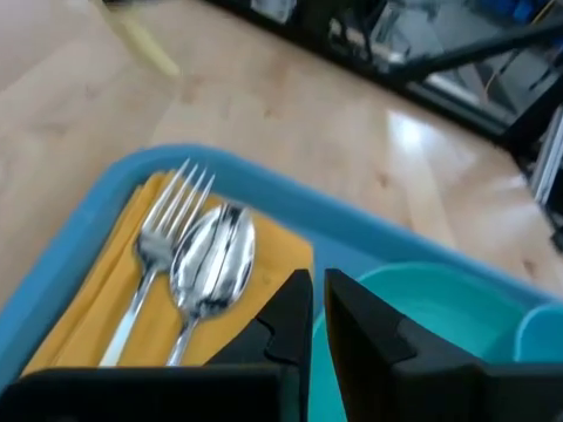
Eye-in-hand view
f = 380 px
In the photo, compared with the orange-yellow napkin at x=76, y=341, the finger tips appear higher.
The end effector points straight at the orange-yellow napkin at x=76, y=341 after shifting 4 in left and 2 in down.
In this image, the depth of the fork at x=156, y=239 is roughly 8 in.
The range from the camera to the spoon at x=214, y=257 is 8 in.
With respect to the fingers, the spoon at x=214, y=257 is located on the left.
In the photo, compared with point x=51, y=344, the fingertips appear higher.
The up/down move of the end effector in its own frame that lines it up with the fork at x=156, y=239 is 1 in down.
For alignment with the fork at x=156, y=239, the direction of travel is left.
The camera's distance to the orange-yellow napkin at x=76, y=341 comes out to 6 in.
